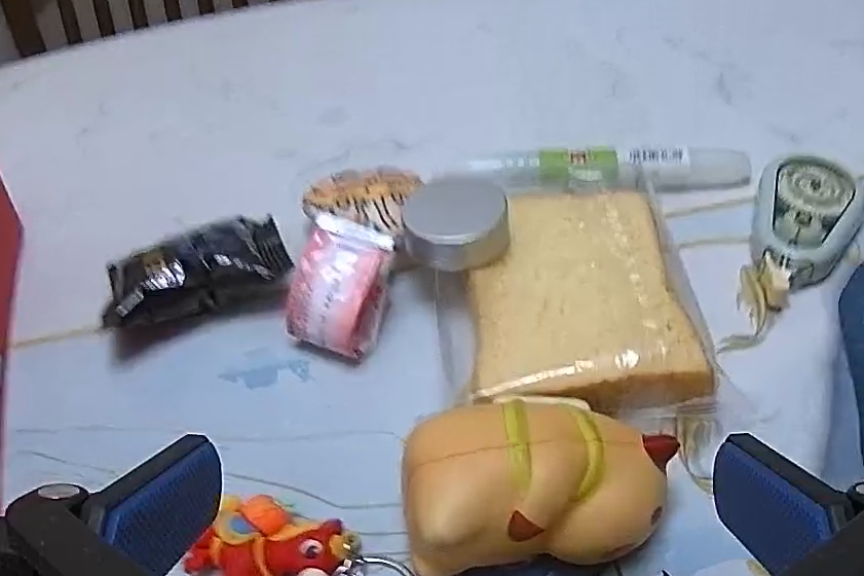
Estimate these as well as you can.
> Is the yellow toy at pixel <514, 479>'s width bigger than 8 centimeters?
no
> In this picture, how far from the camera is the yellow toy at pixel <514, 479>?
18.8 centimeters
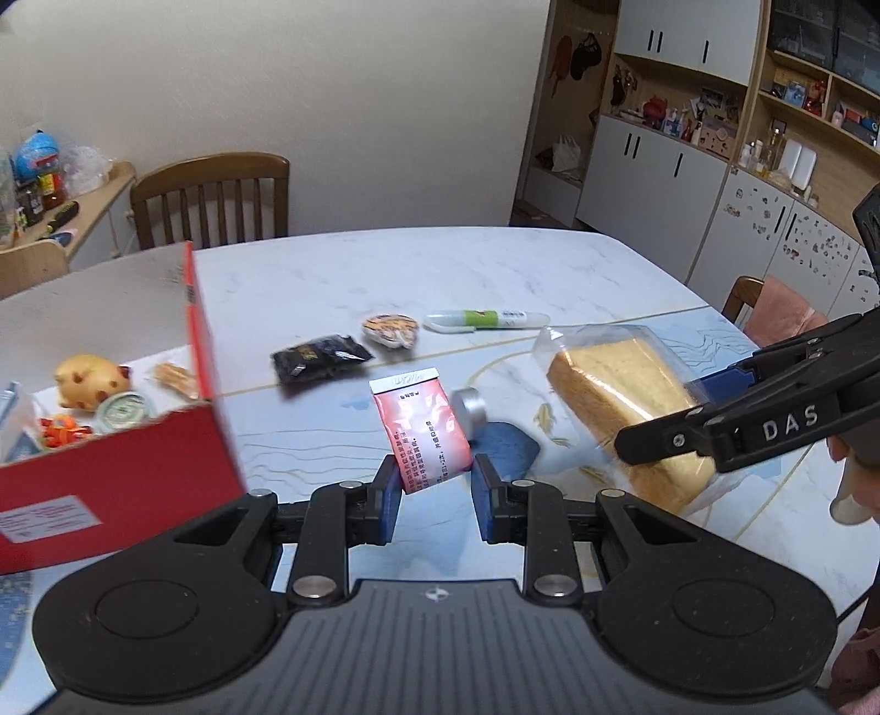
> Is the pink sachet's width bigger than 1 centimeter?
yes
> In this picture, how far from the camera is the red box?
17.7 centimeters
